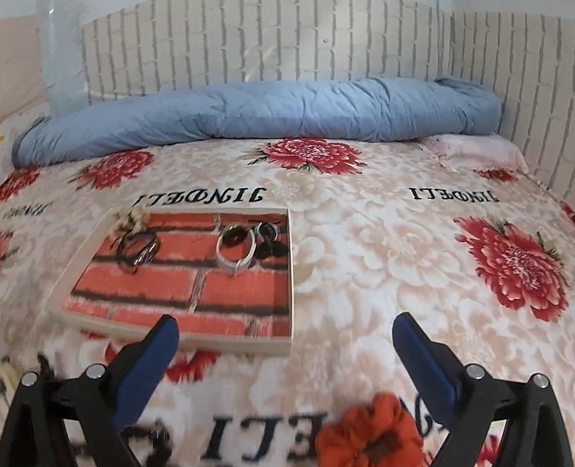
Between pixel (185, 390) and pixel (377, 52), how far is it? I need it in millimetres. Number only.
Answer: 1360
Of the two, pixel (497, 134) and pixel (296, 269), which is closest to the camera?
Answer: pixel (296, 269)
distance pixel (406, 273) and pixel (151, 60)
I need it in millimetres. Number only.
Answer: 1309
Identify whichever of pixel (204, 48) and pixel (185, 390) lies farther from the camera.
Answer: pixel (204, 48)
